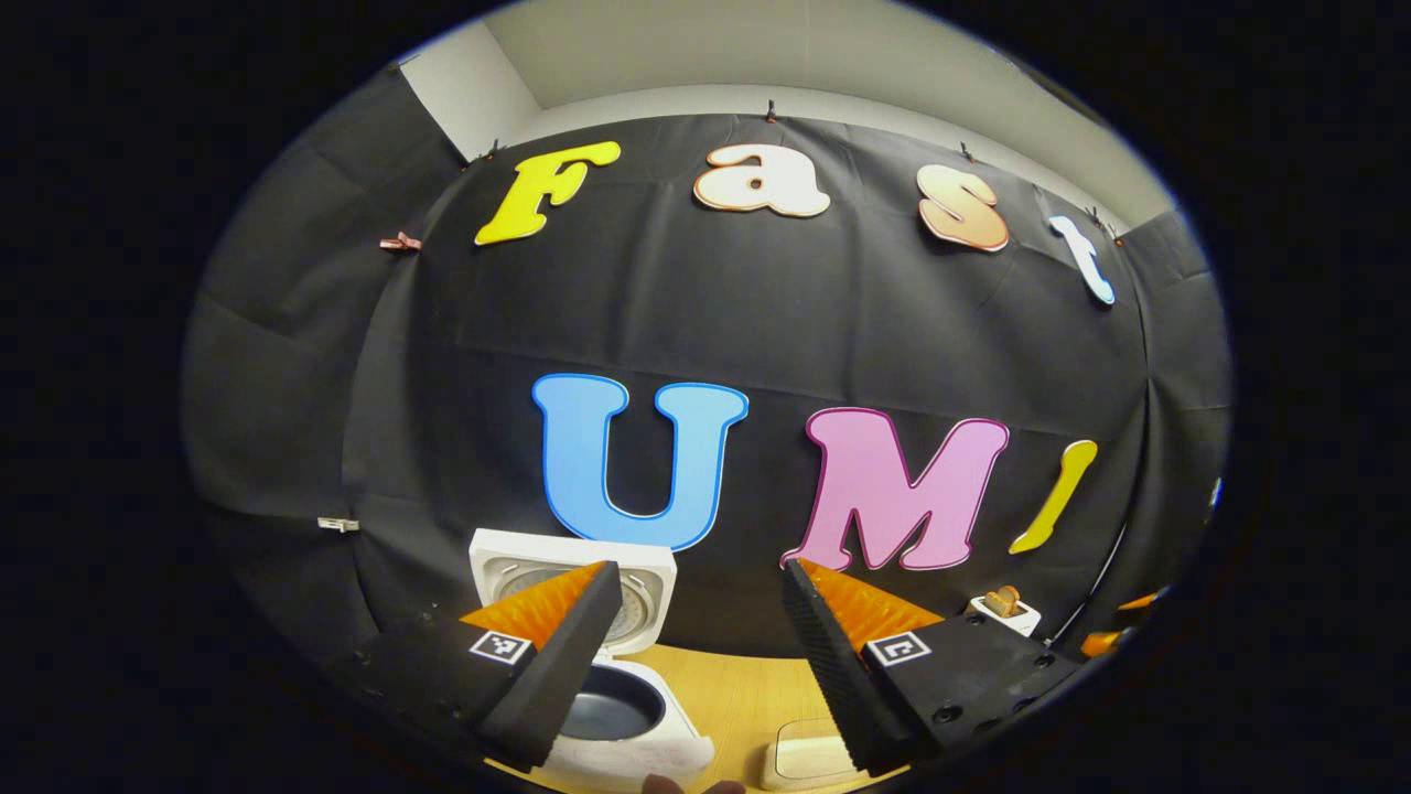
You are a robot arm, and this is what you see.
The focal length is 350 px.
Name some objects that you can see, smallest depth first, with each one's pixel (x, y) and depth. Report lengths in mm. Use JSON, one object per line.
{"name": "pink letter M", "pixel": [864, 475], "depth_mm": 455}
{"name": "blue letter U", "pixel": [578, 410], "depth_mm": 509}
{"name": "yellow letter F", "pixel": [559, 175], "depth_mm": 556}

